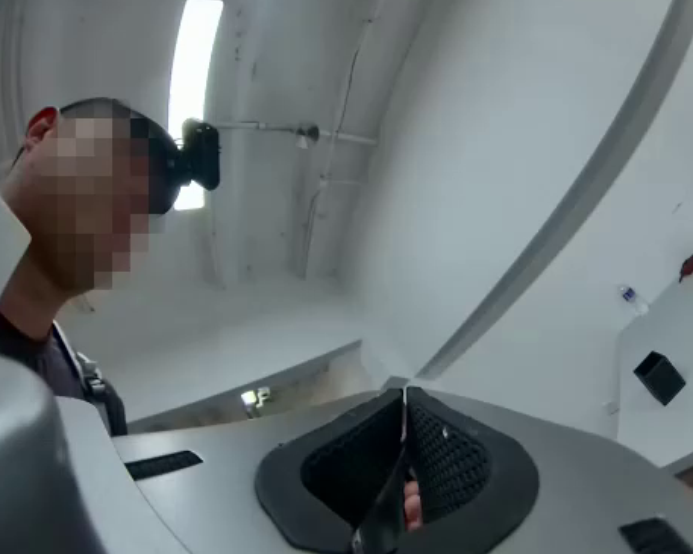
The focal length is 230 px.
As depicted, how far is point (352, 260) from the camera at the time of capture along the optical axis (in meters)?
2.108

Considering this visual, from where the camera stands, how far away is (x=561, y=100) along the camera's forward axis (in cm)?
54.7

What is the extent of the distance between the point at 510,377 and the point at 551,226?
0.960 meters

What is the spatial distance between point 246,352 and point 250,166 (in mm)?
1373

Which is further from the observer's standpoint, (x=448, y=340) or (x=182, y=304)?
(x=182, y=304)

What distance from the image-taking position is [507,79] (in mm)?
714

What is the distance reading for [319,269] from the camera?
2.309 meters

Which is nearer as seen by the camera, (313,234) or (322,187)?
(322,187)

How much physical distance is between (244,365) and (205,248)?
0.968 m

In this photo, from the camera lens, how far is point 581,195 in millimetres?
673

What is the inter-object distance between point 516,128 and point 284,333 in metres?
2.075

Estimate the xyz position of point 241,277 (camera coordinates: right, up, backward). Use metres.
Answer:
(-0.982, -0.001, -2.133)

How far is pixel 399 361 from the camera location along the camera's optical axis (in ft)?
5.903

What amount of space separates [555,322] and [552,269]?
293mm

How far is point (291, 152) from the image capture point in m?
1.568

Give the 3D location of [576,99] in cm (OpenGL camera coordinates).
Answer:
(89.5, 75.1, -49.1)

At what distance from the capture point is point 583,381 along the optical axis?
76.4cm

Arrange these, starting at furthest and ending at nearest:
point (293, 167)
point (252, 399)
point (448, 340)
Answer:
point (252, 399), point (293, 167), point (448, 340)

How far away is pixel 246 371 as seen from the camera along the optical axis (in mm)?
1666

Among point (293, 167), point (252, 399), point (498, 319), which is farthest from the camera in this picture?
point (252, 399)

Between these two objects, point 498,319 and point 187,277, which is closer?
point 498,319

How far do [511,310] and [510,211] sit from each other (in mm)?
579

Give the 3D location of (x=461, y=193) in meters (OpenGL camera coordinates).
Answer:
(0.606, 0.457, -1.086)
